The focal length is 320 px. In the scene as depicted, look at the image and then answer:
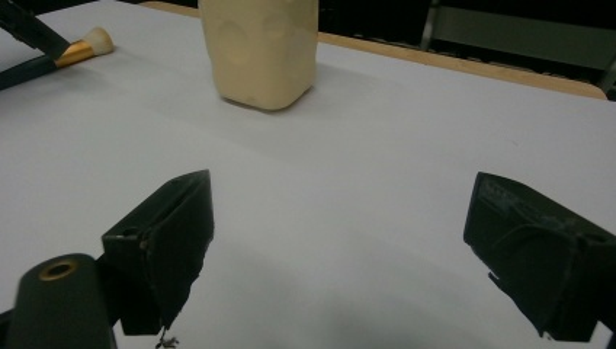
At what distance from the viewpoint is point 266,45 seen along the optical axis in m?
0.251

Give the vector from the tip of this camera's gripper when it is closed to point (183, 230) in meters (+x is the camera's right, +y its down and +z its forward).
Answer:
(-0.039, 0.007, -0.036)

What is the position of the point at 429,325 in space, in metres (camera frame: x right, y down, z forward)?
(0.059, 0.074, 0.153)

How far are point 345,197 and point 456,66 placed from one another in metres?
0.319

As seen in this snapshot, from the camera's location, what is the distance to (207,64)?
376 mm

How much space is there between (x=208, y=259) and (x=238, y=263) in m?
0.018

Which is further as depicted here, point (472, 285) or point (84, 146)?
point (84, 146)

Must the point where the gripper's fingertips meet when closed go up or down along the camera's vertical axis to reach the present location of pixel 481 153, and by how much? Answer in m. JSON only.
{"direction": "up", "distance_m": 0.023}

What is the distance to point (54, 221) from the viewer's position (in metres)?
0.199

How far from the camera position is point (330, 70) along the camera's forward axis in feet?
1.200

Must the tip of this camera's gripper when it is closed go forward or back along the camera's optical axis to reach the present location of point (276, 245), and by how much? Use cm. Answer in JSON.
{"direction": "forward", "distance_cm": 7.5}

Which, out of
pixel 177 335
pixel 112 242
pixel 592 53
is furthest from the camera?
pixel 592 53

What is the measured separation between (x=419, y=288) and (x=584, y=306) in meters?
0.111

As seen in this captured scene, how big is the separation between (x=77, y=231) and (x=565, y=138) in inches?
14.88

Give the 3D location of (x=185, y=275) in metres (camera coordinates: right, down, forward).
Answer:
(-0.030, 0.025, 0.078)

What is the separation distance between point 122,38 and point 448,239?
482mm

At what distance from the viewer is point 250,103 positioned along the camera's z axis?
0.959ft

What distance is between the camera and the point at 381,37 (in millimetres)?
2075

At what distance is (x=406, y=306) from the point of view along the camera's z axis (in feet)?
0.527

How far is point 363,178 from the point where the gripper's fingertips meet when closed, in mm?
123

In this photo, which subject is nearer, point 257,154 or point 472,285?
point 472,285

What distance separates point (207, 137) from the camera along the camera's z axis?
267mm

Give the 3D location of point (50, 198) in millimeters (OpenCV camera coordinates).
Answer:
(-175, 17, 213)

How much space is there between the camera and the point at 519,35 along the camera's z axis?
1.395 meters

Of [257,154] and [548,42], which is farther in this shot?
[548,42]

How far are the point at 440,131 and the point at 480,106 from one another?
2.69 inches

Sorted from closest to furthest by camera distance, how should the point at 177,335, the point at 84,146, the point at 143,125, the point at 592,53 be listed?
the point at 177,335
the point at 84,146
the point at 143,125
the point at 592,53
